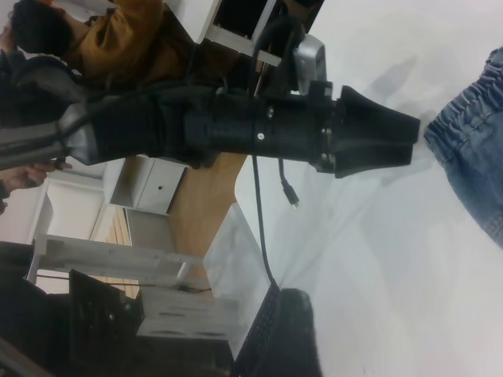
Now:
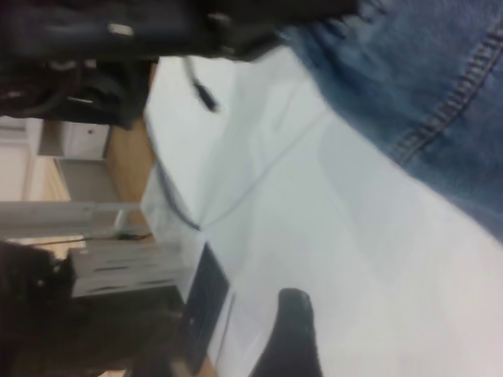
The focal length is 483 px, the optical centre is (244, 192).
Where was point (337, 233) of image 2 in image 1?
[403, 298]
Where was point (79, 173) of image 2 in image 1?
[144, 225]
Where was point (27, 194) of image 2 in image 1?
[93, 237]
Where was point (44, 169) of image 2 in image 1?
[113, 216]
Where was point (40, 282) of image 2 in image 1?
[111, 316]
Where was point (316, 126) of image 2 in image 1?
[391, 206]
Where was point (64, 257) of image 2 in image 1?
[133, 297]
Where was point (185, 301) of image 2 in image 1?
[234, 359]
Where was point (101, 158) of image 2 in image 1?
[165, 213]
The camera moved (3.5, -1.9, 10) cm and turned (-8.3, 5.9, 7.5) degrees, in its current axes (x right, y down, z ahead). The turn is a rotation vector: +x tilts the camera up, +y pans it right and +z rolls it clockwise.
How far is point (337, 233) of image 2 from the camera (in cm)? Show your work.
Same point in image 1: (403, 298)
Lens distortion: small
Corrected for the turn = (403, 298) rotated by (8.3, -5.9, -7.5) degrees = (355, 207)
Parallax in y = 207 - 233 = -26 px
Pixels from centre = 207 - 192 = 15 px
Depth = (focal length · move down - pixels from centre · move ahead) / parallax = (483 · (-1.9) - 15 · 10) / (-26) = (-917.7 - 150) / (-26) = -1067.7 / (-26) = 41.1 cm
